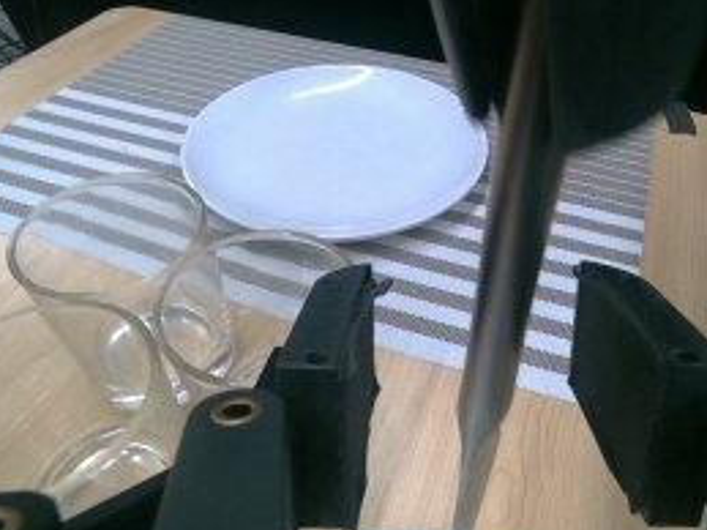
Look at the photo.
distance camera pixel (121, 427)
a: 14.9 inches b: 10.5 inches
Answer: b
Give me the direct distance from pixel (15, 96) to pixel (694, 424).
a: 21.1 inches b: 42.3 inches
Answer: a
Pixel (432, 482) — depth?
a: 1.1 inches b: 9.8 inches c: 4.7 inches d: 2.2 inches
Answer: b
